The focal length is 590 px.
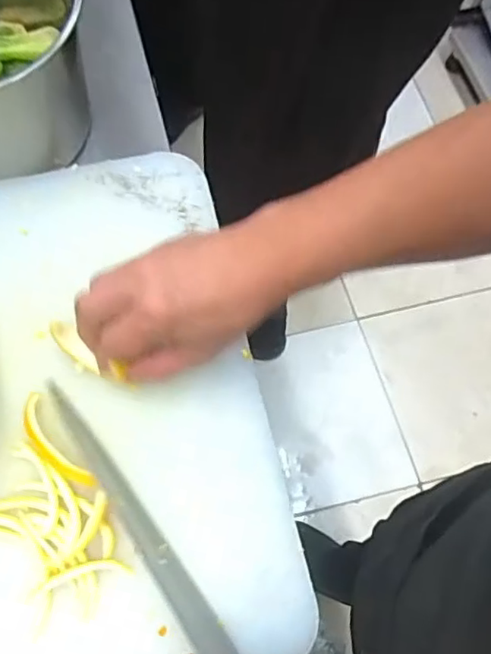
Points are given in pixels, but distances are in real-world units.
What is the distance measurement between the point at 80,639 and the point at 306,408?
3.228 feet

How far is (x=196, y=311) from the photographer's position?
344 mm

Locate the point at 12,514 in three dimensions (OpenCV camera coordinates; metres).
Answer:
(-0.150, 0.120, 0.358)

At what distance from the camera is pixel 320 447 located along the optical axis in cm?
128.3

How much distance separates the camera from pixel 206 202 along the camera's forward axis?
46.7 centimetres

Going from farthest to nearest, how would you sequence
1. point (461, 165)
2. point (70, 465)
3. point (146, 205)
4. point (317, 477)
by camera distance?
point (317, 477) → point (146, 205) → point (70, 465) → point (461, 165)

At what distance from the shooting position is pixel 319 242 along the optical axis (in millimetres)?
345

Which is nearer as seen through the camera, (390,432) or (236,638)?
(236,638)

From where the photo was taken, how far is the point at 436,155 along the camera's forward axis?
33.2cm

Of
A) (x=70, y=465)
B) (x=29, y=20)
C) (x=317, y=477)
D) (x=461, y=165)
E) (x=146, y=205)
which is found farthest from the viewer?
(x=317, y=477)

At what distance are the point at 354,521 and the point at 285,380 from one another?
13.10 inches

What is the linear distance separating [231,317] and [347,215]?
0.086 meters

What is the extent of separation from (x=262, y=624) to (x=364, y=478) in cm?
95.8

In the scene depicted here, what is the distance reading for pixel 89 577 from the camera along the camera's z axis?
34.2 cm

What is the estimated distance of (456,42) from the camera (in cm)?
182.9

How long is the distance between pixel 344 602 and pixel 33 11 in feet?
3.581

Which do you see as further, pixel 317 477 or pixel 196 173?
pixel 317 477

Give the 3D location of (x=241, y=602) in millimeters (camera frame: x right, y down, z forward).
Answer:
(-2, 173, 356)

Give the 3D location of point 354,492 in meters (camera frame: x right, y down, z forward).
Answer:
(0.230, 0.355, 1.246)

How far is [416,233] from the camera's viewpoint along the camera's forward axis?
0.346m

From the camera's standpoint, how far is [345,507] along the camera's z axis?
1225 millimetres

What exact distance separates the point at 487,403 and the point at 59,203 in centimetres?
116.9

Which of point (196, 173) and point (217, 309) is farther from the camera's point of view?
point (196, 173)
